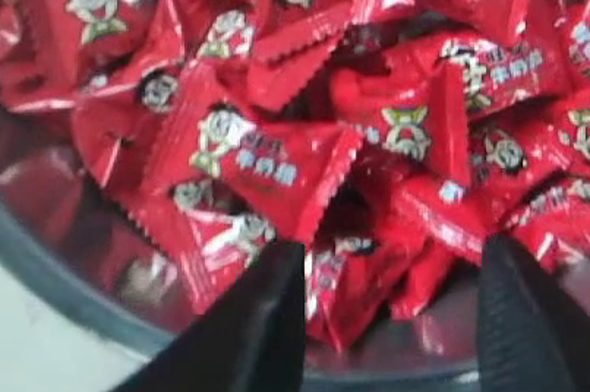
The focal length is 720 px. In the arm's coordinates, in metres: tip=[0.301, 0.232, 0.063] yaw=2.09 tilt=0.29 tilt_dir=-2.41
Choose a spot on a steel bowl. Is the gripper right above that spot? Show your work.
Steel bowl: at (10, 179)
Spot straight below the gripper: (405, 212)
Gap right in the picture ≈ -0.091 m
Gap up in the picture ≈ 0.007 m
Picture right, in the arm's axes = (cos(yaw), sin(yaw)) = (cos(2.09), sin(2.09)) = (-0.496, 0.868)
Picture up, in the arm's axes = (-sin(yaw), cos(yaw)) = (-0.868, -0.496)
Move = gap right × picture right + gap up × picture up = -0.091 × (-0.496, 0.868) + 0.007 × (-0.868, -0.496) = (0.039, -0.082) m
Goal = tip + move = (0.301, 0.232) + (0.039, -0.082) = (0.340, 0.150) m
Distance to move = √(0.039² + (-0.082)²) = 0.091 m
Lined up (within 0.02 m)? 0.091 ≥ 0.02, so no
